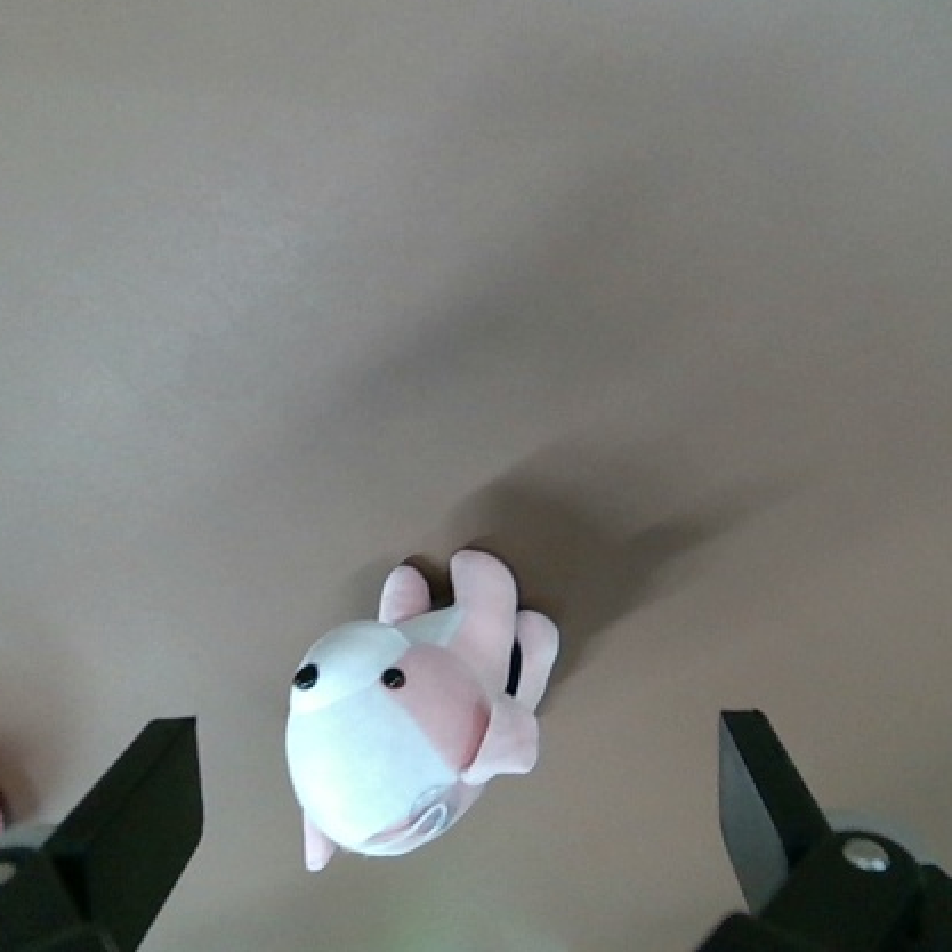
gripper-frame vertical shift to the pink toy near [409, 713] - down by 11.4 centimetres
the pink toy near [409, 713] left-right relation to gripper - left
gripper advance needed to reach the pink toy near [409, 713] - 24.3 centimetres
